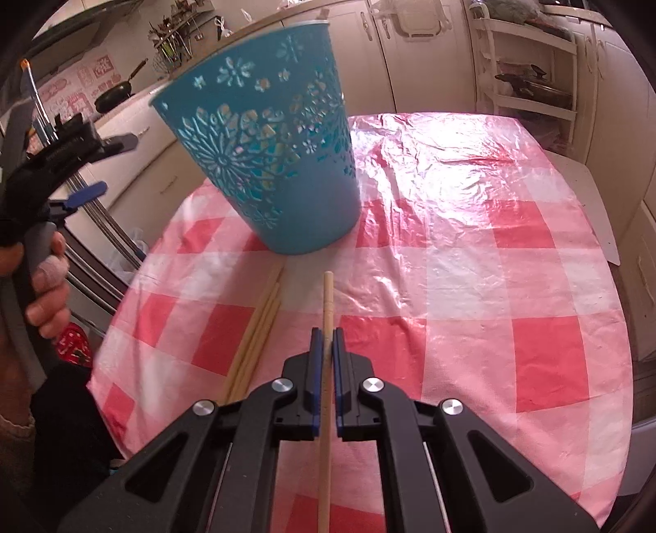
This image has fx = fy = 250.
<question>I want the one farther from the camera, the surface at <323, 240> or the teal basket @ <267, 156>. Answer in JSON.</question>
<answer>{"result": "surface at <323, 240>"}</answer>
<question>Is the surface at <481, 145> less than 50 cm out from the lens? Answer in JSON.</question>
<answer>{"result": true}</answer>
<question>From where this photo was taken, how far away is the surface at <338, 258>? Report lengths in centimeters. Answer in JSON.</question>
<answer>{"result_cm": 19}</answer>
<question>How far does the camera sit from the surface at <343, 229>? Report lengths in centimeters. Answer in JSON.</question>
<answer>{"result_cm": 20}</answer>
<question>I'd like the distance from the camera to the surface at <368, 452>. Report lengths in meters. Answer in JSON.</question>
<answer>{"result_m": 0.10}</answer>
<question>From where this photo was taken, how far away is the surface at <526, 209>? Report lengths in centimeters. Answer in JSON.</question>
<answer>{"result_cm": 16}</answer>
